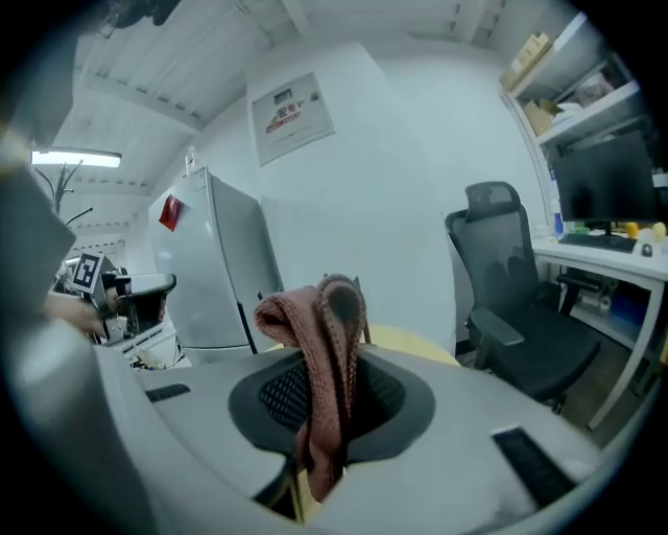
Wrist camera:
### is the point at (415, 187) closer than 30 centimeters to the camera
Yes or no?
no

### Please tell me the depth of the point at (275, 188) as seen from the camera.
Roughly 78.6 centimeters.

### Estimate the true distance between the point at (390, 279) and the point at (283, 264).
approx 57.3 centimeters

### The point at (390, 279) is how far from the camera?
73.0 centimeters.

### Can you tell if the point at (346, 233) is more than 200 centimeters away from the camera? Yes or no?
no

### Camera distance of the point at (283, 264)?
It's roughly 84.6 centimeters from the lens.

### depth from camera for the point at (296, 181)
Its depth is about 75.3 centimeters.

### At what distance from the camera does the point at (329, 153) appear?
Looks like 69.3 centimeters.

